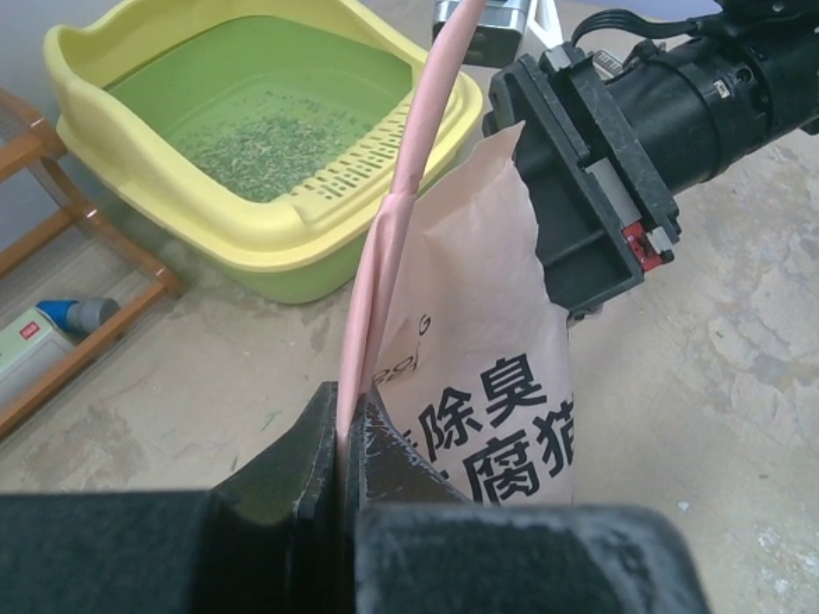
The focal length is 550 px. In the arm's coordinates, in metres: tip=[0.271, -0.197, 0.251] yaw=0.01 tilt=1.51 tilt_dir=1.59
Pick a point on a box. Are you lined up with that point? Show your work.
Box: pixel (6, 365)
Going straight down, the gripper lands at: (419, 583)
Error right in the picture ≈ -0.291 m
Error up in the picture ≈ 0.140 m
Picture right, in the arm's axes = (cos(yaw), sin(yaw)) = (cos(0.01), sin(0.01)) = (1.000, 0.010)
Picture up, in the arm's axes = (-sin(yaw), cos(yaw)) = (-0.010, 1.000)
Move = error right × picture right + error up × picture up = -0.291 × (1.000, 0.010) + 0.140 × (-0.010, 1.000) = (-0.292, 0.137) m
Target = tip + move = (0.271, -0.197) + (-0.292, 0.137) = (-0.021, -0.060) m
Length of the move = √((-0.292)² + 0.137²) = 0.323 m
Lined up (within 0.02 m)? 0.323 ≥ 0.02, so no
